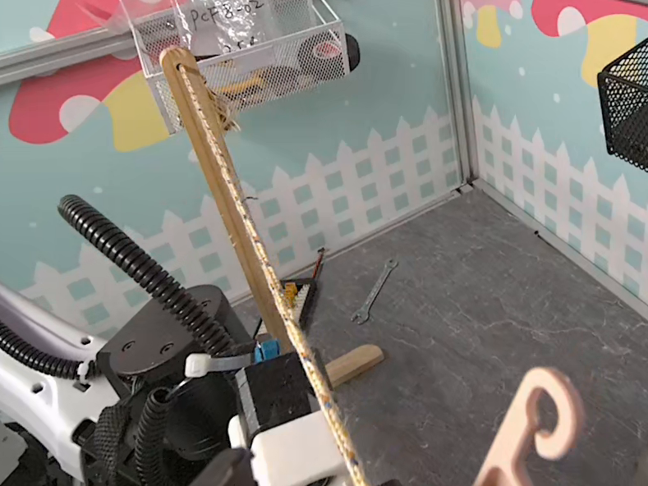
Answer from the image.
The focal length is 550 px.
Tell me: pixel (37, 401) or pixel (523, 263), which is nearer the camera? Answer in a sentence. -> Weighing pixel (37, 401) against pixel (523, 263) for camera distance, the nearer is pixel (37, 401).
What's the depth of pixel (367, 226) in this frame? [inches] Answer in a sentence. -> In this image, the depth of pixel (367, 226) is roughly 42.7 in.
What is the Euclidean distance between pixel (624, 262) and pixel (156, 335)? [inches] Answer in a sentence. -> Pixel (156, 335) lies at a distance from pixel (624, 262) of about 26.5 in.
Pixel (311, 116) vs pixel (624, 262), which is nearer the lens? Answer in a sentence. -> Checking pixel (311, 116) against pixel (624, 262), the one with less depth is pixel (624, 262).
